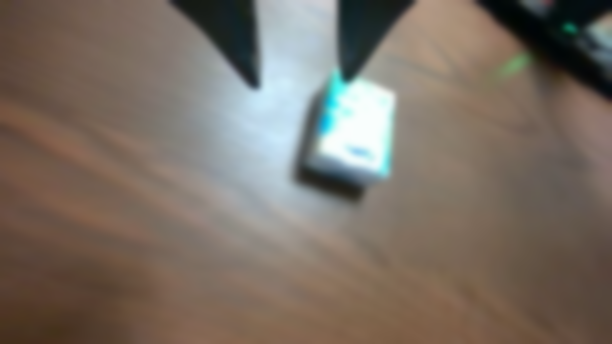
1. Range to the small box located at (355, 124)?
20.6 cm
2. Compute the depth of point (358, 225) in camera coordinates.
21.5 cm
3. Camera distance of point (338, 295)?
19.2 cm
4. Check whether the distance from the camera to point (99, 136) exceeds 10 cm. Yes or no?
yes
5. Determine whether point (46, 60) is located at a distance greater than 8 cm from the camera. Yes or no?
yes
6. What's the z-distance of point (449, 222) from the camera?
25.2 cm
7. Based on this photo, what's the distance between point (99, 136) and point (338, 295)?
16.5 cm
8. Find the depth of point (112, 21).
19.4 cm
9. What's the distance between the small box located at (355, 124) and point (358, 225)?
6.9 cm
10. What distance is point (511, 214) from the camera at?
28.7 cm
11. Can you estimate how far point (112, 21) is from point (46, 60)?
4.6 cm
